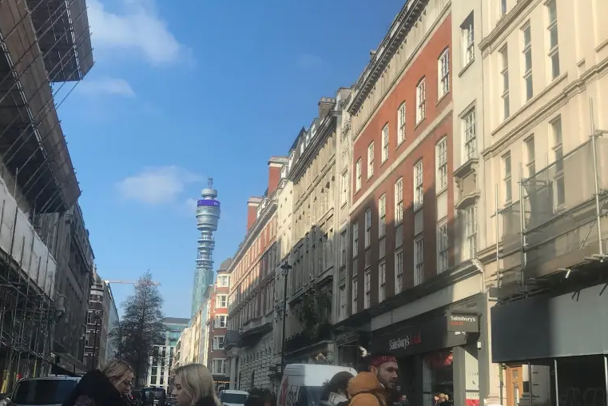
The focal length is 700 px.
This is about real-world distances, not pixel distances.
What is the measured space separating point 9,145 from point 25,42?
203 inches

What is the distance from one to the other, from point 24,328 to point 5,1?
15.1 metres

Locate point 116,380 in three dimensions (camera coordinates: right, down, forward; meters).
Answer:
(-1.54, 1.45, 5.66)

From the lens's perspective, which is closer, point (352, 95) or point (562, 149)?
point (562, 149)

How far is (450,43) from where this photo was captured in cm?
2614

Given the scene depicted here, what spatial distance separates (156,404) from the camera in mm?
43208

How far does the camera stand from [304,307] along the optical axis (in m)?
42.9

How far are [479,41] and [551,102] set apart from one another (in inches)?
228

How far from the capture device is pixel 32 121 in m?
24.1

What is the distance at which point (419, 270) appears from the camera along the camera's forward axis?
27100 mm

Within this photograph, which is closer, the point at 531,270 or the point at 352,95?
the point at 531,270

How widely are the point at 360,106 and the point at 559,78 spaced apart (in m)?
20.8

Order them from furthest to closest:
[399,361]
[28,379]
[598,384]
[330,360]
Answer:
[330,360]
[399,361]
[28,379]
[598,384]

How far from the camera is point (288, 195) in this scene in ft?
194

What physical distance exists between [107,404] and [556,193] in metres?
13.3

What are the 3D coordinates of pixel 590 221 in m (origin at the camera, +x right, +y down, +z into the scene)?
(5.61, 0.37, 13.70)

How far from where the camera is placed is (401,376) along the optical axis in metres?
28.5

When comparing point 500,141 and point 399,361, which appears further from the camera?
point 399,361

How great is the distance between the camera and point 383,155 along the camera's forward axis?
3326cm

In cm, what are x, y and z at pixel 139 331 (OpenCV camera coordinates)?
(-1643, 1280, 6922)

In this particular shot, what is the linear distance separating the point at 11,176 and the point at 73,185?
8.38 metres

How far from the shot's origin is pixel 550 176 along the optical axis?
15.9 metres

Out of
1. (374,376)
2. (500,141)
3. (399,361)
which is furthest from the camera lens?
(399,361)
